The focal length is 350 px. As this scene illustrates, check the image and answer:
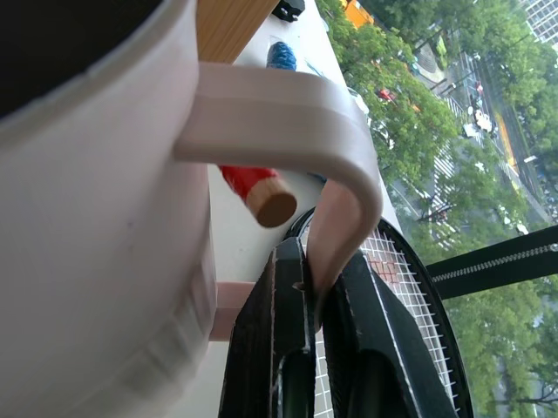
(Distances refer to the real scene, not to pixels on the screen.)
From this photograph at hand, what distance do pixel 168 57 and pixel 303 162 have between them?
0.086 feet

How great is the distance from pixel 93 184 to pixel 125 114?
12 mm

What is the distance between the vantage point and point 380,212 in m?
0.060

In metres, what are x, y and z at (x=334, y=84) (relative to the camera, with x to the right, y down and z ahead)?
(0.012, -0.024, 0.065)

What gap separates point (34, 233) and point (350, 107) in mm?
56

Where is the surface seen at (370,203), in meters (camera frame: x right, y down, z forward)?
(0.016, -0.001, 0.058)

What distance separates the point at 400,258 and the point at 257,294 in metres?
0.334

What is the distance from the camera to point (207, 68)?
0.062 meters

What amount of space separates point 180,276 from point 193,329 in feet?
0.074

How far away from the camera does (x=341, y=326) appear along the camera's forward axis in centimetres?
6.5

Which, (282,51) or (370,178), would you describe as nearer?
(370,178)

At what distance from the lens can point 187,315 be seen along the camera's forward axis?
8.8cm

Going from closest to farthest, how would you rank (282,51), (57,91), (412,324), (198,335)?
(57,91), (412,324), (198,335), (282,51)

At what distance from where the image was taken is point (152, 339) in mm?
82

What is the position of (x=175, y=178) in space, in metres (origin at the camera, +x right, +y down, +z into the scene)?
(-0.018, -0.006, 0.063)

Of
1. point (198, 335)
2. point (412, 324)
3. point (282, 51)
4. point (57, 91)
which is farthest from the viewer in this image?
point (282, 51)

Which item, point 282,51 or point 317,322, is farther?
point 282,51

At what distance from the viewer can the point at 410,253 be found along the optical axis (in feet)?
1.245

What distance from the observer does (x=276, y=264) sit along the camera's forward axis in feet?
0.250

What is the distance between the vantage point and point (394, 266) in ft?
1.164

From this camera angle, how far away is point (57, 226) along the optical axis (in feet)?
0.177
